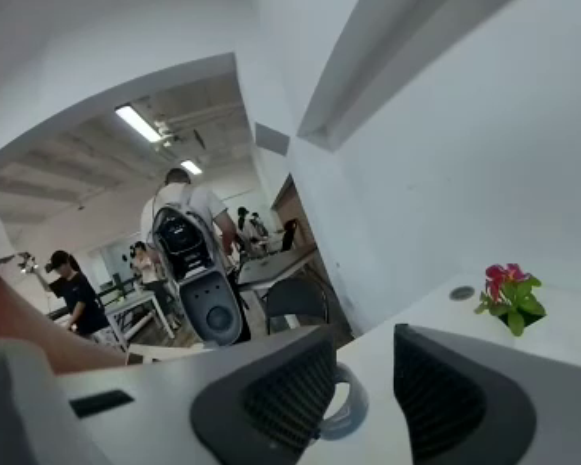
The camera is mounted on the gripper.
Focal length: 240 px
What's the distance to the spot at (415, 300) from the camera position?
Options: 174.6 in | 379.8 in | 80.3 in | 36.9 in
36.9 in
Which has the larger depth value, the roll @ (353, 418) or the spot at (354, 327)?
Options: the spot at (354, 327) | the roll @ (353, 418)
the spot at (354, 327)
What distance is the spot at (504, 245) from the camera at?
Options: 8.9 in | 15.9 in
15.9 in
